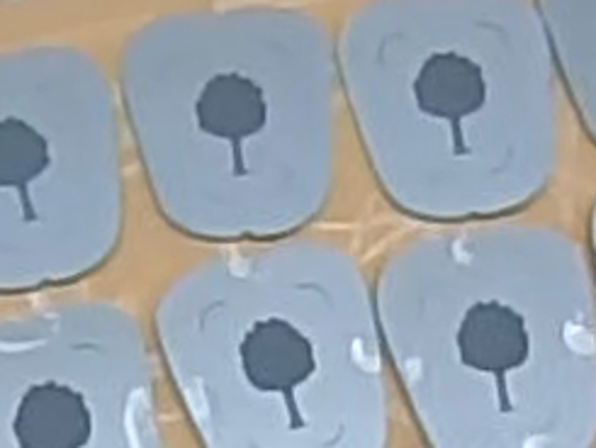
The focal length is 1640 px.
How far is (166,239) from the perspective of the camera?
0.263 m

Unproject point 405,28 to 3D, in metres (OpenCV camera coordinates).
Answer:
(0.018, -0.033, 0.277)

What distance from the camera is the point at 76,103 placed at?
10.46 inches

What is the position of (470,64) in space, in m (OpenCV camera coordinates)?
(0.028, -0.027, 0.276)

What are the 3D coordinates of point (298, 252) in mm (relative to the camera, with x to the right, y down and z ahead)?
(0, 4, 266)

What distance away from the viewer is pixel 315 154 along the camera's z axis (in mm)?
270

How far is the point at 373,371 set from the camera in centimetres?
26.3

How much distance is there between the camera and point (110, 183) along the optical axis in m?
0.263

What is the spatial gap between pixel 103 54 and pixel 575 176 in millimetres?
80

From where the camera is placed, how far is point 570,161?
0.277 m

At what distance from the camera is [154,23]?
0.273 metres

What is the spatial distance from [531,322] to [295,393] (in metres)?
0.040

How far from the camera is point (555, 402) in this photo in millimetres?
266

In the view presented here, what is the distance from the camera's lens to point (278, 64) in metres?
0.273
